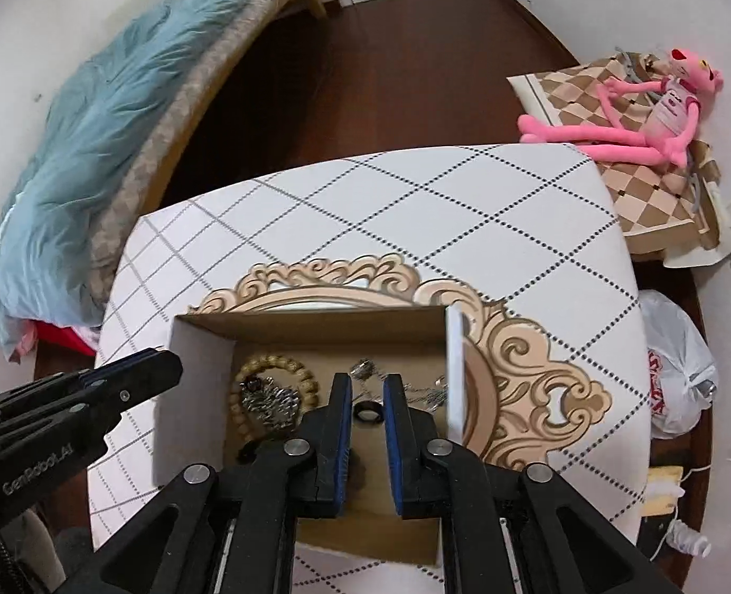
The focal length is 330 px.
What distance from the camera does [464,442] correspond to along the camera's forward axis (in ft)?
0.58

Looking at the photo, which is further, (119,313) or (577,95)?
(577,95)

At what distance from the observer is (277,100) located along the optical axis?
1147 mm

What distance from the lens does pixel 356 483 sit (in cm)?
18.4

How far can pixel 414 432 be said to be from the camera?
0.08 metres

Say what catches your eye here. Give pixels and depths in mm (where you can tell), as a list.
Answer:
- open cardboard box (200, 370): 204 mm
- white plastic bag (681, 380)
- silver chain bracelet (269, 402)
- wooden bead bracelet (274, 365)
- teal blanket (105, 116)
- pink plush toy (649, 111)

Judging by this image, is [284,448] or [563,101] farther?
[563,101]

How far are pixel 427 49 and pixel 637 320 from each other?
1338 millimetres

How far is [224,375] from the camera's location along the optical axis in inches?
8.98

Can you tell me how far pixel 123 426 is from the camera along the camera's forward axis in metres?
0.26

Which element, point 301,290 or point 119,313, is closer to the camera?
point 301,290

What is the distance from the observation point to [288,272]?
25.7 cm

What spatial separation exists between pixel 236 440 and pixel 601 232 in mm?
314

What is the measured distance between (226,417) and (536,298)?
23.9cm

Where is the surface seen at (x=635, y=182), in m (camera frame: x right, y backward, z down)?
(0.470, -0.396, -0.202)

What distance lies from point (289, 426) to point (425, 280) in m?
0.14

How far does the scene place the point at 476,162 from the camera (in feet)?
0.79

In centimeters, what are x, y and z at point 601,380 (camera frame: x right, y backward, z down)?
(14.8, -16.1, 5.2)
